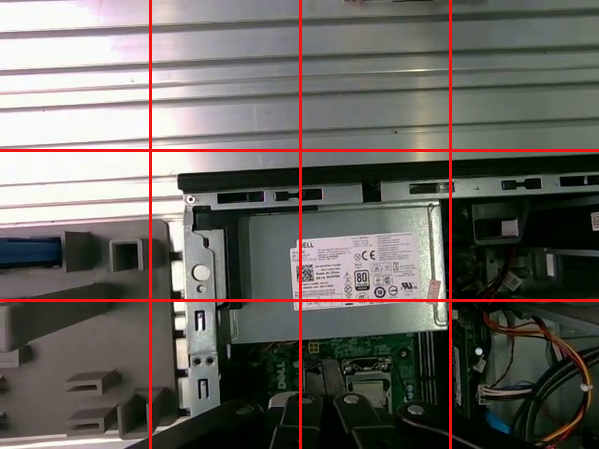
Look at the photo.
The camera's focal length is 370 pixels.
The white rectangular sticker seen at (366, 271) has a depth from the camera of 223 mm.
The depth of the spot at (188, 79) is 385 mm.
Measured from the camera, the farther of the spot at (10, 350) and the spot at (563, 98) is the spot at (563, 98).
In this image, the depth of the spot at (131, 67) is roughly 384 mm.
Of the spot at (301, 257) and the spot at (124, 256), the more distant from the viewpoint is the spot at (124, 256).
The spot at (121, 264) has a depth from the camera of 342 mm.
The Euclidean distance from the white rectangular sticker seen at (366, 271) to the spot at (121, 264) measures 238 mm.
